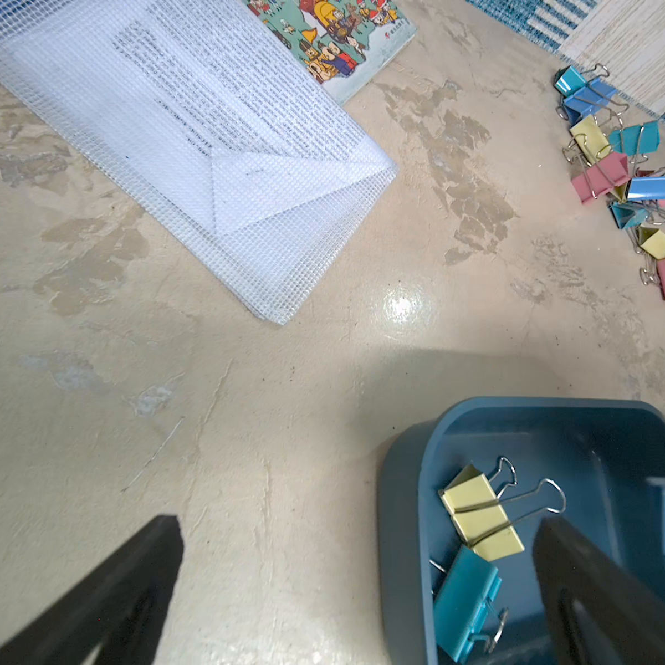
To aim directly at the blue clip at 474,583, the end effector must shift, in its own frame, down.
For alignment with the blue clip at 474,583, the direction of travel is right.
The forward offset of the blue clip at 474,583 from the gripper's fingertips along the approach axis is 6.9 cm.
